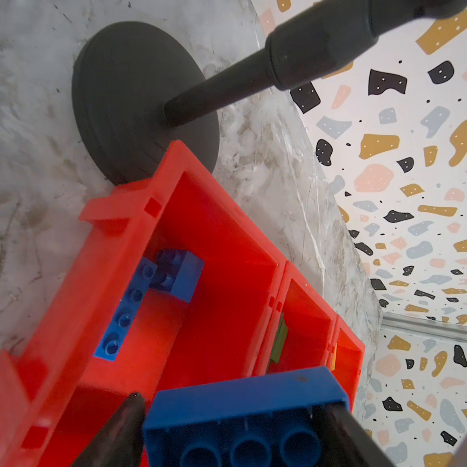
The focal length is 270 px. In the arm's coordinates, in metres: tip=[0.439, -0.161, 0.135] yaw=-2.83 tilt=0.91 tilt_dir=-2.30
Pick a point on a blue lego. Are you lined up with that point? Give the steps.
Blue lego: pixel (248, 408)
Where the gripper would land if lowered vertically: (225, 410)
Gap right in the image ≈ -0.006 m (measured in the arm's xy plane; from this camera angle, the point appears right of the landing spot)
Gap up in the image ≈ 0.009 m
Image right, in the arm's axes = (cos(yaw), sin(yaw)) = (cos(-2.83), sin(-2.83)) = (-0.952, -0.307)
Image up, in the arm's axes = (-sin(yaw), cos(yaw)) = (0.307, -0.952)
Move = gap right × image right + gap up × image up = -0.006 × (-0.952, -0.307) + 0.009 × (0.307, -0.952) = (0.008, -0.007) m
Goal = tip + move = (0.439, -0.161) + (0.008, -0.007) = (0.447, -0.168) m
Distance to move = √(0.008² + (-0.007)²) = 0.011 m
Lined up (within 0.02 m)? 0.011 < 0.02, so yes
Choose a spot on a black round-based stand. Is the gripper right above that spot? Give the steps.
Black round-based stand: pixel (139, 95)
Where the gripper would land if lowered vertically: (225, 410)
Gap right in the image ≈ 0.031 m (measured in the arm's xy plane; from this camera angle, the point appears left of the landing spot)
Gap up in the image ≈ 0.145 m
Image right, in the arm's axes = (cos(yaw), sin(yaw)) = (cos(-2.83), sin(-2.83)) = (-0.952, -0.307)
Image up, in the arm's axes = (-sin(yaw), cos(yaw)) = (0.307, -0.952)
Move = gap right × image right + gap up × image up = 0.031 × (-0.952, -0.307) + 0.145 × (0.307, -0.952) = (0.015, -0.148) m
Goal = tip + move = (0.439, -0.161) + (0.015, -0.148) = (0.454, -0.309) m
Distance to move = √(0.015² + (-0.148)²) = 0.149 m
Lined up (within 0.02 m)? 0.149 ≥ 0.02, so no
